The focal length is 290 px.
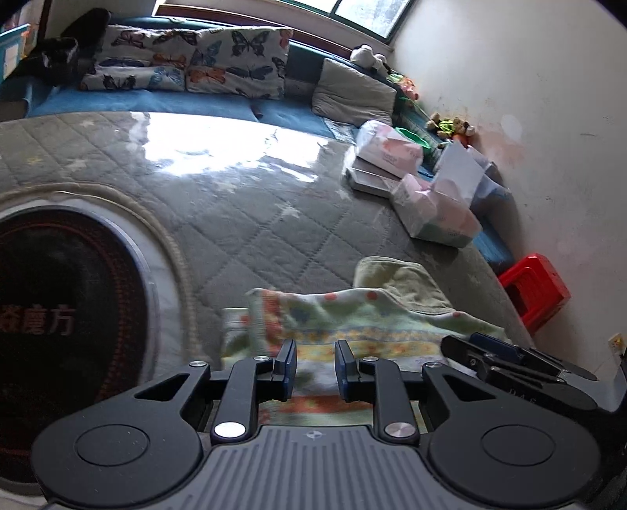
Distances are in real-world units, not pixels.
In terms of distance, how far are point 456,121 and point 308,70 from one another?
3.441ft

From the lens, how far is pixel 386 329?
221 millimetres

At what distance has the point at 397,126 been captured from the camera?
1.94m

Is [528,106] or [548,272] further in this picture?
[528,106]

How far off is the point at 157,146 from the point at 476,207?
1.65 m

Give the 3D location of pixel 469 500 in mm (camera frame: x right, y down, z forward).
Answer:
(28, 41, 35)

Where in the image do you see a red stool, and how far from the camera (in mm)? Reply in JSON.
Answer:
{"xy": [537, 290], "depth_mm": 1059}

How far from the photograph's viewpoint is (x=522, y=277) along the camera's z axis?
44.61 inches

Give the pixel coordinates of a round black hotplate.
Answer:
(59, 314)

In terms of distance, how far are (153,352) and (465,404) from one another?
0.18 meters

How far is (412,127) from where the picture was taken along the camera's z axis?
1843 mm

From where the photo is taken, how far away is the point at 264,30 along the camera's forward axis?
121.6 centimetres

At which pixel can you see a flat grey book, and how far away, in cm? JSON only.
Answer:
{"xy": [372, 181], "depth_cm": 42.2}

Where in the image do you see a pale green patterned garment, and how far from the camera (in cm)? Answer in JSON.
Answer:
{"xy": [365, 318], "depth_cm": 21.6}

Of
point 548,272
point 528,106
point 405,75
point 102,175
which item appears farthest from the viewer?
point 405,75

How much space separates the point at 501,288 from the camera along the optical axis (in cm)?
42.0

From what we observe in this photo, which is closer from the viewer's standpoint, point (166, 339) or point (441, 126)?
point (166, 339)

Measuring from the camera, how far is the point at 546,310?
101.4cm

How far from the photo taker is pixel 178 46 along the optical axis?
1081 mm

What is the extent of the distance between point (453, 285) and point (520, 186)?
1565mm

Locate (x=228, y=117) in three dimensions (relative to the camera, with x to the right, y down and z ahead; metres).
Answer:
(-0.392, -0.714, 1.132)
